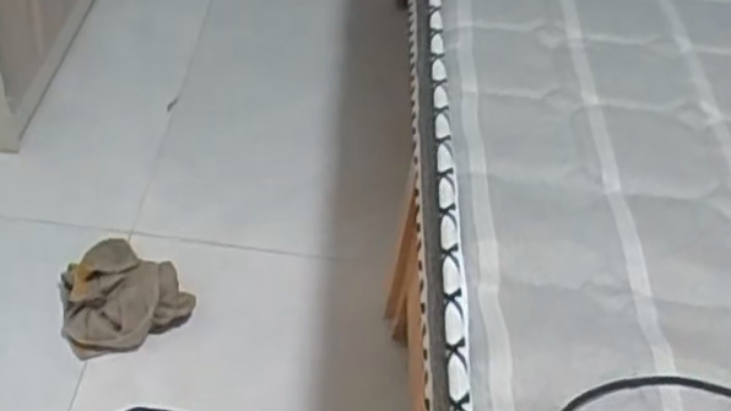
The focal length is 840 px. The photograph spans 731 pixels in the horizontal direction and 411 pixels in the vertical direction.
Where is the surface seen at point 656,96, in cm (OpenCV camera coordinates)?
(28.3, -10.9, 88.0)

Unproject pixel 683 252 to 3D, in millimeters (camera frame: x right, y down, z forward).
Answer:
(252, 37, 723)

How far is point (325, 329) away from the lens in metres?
1.071

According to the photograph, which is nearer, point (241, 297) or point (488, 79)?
point (488, 79)

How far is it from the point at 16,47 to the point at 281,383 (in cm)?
68.6

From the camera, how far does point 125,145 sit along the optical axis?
1.399 m

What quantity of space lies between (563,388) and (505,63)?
1.255 ft

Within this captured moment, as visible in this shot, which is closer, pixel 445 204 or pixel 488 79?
pixel 445 204

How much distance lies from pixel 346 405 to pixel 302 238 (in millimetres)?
273

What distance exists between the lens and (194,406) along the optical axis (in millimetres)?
1007

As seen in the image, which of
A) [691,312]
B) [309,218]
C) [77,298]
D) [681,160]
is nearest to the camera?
[691,312]

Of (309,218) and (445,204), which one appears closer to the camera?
(445,204)

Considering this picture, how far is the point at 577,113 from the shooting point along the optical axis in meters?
0.840

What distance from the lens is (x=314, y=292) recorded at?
43.46 inches

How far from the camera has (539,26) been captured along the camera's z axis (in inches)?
37.22

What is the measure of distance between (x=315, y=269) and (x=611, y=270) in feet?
1.685

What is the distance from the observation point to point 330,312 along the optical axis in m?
1.087

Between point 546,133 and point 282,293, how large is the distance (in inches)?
16.98

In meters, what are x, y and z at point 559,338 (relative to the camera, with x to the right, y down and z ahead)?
(0.137, 0.095, 0.633)

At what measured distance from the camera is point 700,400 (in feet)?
2.013

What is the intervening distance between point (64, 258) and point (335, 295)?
0.364m

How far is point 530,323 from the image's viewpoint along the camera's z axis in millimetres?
638

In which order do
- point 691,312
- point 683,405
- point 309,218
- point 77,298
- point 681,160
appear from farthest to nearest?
point 309,218, point 77,298, point 681,160, point 691,312, point 683,405
